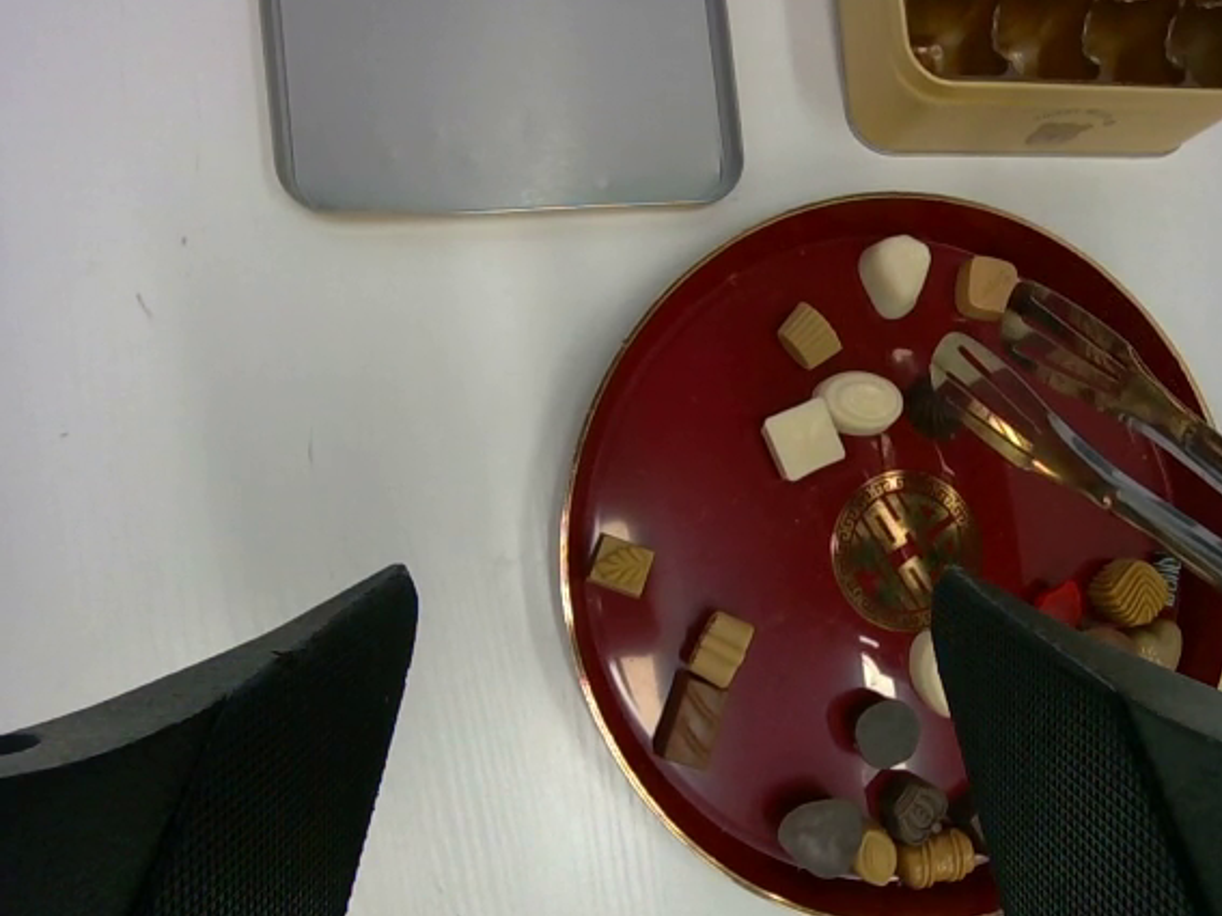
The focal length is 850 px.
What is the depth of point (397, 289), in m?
0.333
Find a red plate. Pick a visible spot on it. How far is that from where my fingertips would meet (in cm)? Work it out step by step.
Where the fingertips would meet: at (672, 593), depth ≈ 14.9 cm
Red plate: at (677, 479), depth ≈ 34.8 cm
Ahead = object depth - fingertip depth = 34.8 - 14.9 = 19.9 cm
Right of the fingertips ≈ -0.2 cm
Down from the fingertips ≈ -2.2 cm
Straight-line distance = sqrt(ahead^2 + right^2 + down^2) = sqrt(19.9^2 + (-0.2)^2 + (-2.2)^2) = 20.0 cm
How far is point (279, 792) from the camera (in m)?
0.099
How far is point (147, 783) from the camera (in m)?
0.075
